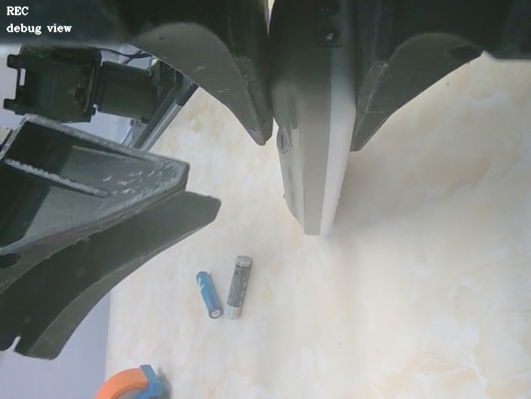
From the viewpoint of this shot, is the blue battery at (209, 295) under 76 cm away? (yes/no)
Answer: Yes.
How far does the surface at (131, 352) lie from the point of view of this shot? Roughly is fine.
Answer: 57 cm.
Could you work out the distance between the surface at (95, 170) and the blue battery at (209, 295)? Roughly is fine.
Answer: 16 cm.
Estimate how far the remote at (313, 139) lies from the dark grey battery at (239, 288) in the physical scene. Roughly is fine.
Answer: 20 cm.
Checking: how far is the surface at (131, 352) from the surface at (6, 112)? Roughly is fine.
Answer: 48 cm.
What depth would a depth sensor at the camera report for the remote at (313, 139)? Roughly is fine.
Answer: 11 cm.
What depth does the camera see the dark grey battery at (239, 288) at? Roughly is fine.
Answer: 30 cm.
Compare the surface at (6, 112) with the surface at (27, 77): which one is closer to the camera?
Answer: The surface at (27, 77).
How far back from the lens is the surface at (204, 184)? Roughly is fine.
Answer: 39 cm.
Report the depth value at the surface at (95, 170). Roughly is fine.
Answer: 21 cm.
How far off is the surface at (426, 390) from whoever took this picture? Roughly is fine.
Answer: 16 cm.
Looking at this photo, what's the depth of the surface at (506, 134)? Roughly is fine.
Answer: 14 cm.
